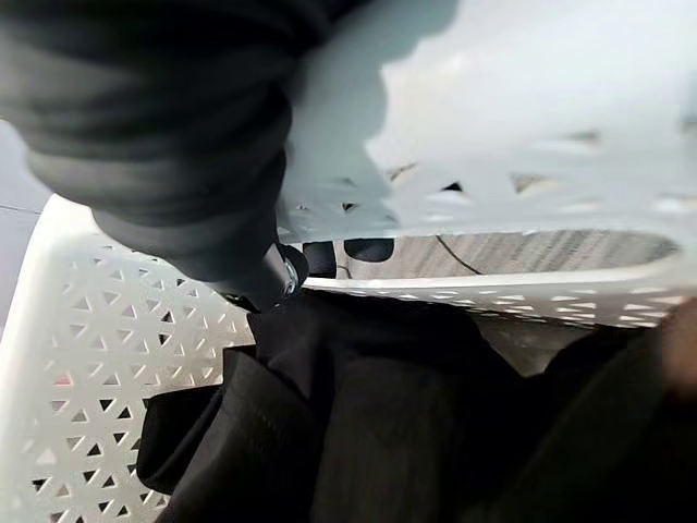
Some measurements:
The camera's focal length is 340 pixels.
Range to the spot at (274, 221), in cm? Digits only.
7.3
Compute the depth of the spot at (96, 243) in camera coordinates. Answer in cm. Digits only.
15.7
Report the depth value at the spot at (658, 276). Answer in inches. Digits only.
2.8
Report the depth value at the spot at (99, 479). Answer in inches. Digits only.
7.2
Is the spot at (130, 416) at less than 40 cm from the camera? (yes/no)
yes
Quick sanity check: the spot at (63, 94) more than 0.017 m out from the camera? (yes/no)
yes
